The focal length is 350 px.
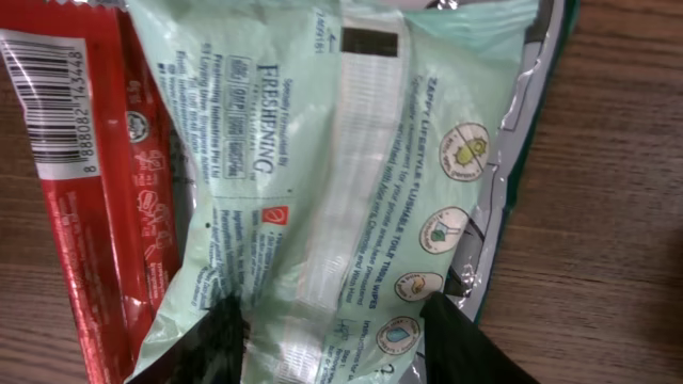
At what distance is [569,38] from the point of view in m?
0.092

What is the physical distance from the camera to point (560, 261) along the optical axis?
109 millimetres

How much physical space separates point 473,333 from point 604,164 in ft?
0.226

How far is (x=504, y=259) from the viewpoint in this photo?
0.111 meters

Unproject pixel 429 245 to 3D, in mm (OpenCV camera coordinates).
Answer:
(20, 12, 79)

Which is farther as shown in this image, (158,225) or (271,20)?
(158,225)

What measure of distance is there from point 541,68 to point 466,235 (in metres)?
0.052

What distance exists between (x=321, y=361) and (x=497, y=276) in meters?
0.062

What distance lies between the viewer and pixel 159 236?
0.101 meters

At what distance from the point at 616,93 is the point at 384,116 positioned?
7.2 centimetres

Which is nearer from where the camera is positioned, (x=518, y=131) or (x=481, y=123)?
(x=481, y=123)

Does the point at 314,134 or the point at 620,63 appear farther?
the point at 620,63

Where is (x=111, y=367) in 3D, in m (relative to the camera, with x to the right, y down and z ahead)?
(-0.069, 0.053, 0.103)

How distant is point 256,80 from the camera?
6.7 centimetres

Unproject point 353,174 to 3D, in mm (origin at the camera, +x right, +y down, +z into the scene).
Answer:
(2, -4, 74)

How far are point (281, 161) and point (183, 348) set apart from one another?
0.041m

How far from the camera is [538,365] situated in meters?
0.120

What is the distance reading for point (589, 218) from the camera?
0.104 m

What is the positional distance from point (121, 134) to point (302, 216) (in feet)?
0.181

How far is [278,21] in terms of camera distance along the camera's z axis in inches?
2.68

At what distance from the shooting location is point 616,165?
0.326 ft
